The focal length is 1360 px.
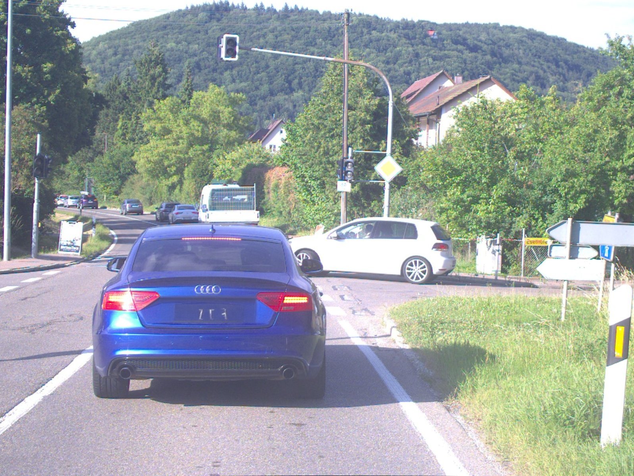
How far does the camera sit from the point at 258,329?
9819mm

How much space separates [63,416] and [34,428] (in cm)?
38

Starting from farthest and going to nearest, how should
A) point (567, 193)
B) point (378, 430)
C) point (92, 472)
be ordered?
point (567, 193) > point (378, 430) > point (92, 472)

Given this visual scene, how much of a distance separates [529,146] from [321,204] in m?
25.1

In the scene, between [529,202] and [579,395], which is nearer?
[579,395]

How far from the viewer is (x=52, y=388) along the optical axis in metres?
11.5

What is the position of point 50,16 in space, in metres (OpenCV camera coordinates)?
(-15.39, -12.73, 78.50)

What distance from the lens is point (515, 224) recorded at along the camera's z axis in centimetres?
3557

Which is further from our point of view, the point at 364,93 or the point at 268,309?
the point at 364,93

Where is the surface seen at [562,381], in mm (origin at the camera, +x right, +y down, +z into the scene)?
(1831, 1059, 10104)

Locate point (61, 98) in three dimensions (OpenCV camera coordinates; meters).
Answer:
(-14.50, -7.88, 77.16)

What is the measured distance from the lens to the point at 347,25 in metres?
59.2

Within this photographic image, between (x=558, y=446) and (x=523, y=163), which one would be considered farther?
(x=523, y=163)

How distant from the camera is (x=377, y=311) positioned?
68.3 ft

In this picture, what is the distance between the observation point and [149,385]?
1001 centimetres

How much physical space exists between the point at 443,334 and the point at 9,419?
751cm

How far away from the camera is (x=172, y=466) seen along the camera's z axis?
8169 millimetres

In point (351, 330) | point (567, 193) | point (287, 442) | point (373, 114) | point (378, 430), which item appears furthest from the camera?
point (373, 114)

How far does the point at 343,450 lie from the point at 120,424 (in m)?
1.82

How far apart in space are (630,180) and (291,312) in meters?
26.6

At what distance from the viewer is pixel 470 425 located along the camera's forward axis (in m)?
9.84

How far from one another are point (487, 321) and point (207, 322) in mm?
8810

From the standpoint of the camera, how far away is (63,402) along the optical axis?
1060 cm
